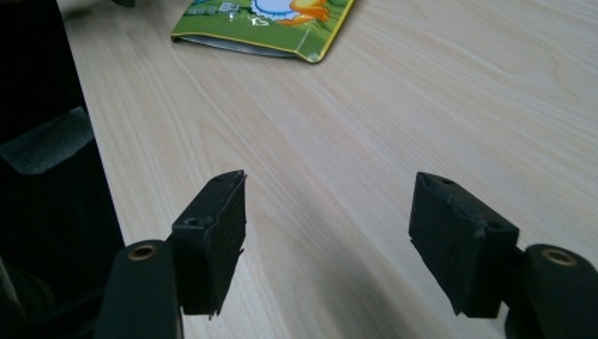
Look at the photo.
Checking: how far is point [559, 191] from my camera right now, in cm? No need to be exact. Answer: 13 cm
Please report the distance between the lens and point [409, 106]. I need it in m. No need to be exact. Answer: 0.17 m
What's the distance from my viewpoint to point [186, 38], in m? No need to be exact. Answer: 0.25 m
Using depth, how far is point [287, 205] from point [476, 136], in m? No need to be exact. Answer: 0.10 m
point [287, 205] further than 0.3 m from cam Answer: no
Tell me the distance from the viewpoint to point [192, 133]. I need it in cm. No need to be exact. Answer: 20 cm
